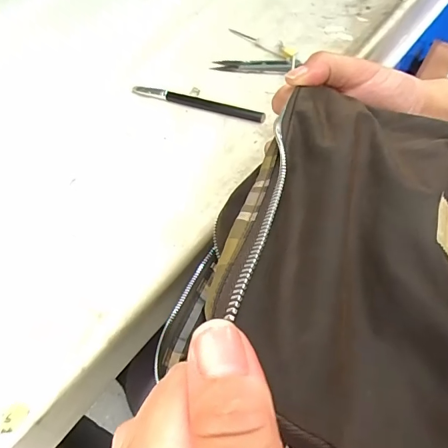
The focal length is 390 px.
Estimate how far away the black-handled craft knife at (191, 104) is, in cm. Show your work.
Edge pixels: (132, 88), (265, 119)
Real size parallel to the image plane ≈ 14.7 cm
Size in pixels = √((265 - 132)² + (119 - 88)²) = 137 px
Depth = focal length · real size / size in pixels = 390 · 14.7 / 137 = 41.8 cm
